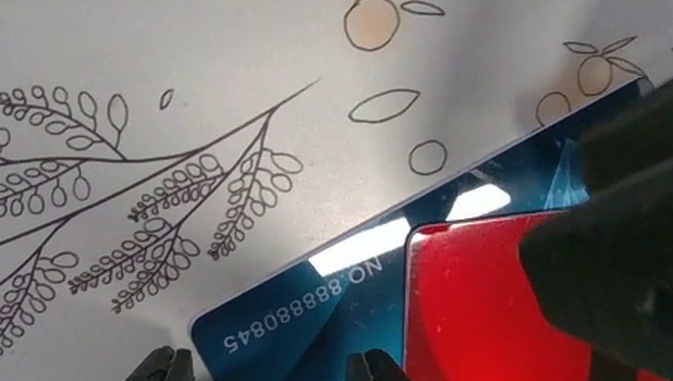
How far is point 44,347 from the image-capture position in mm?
89

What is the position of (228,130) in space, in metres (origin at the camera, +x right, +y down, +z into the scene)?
(-0.015, -0.008, 0.090)

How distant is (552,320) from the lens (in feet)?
0.301

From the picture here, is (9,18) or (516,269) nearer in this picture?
(9,18)

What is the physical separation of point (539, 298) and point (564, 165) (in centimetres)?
2.9

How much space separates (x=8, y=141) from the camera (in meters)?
0.080

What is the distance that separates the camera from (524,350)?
118 mm

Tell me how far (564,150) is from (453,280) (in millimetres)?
28

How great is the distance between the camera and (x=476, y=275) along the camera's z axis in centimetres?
11.0

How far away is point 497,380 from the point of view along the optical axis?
0.384 ft

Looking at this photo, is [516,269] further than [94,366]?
Yes

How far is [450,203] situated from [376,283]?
0.017 meters

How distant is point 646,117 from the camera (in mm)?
94

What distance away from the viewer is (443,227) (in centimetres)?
10.6

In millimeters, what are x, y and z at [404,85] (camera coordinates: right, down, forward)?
(10, -16, 98)

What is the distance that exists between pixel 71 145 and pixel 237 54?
0.026 metres

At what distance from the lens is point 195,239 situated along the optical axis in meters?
0.092

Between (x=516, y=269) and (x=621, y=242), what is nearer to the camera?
(x=621, y=242)

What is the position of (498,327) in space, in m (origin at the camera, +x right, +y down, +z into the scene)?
(0.027, 0.023, 0.115)
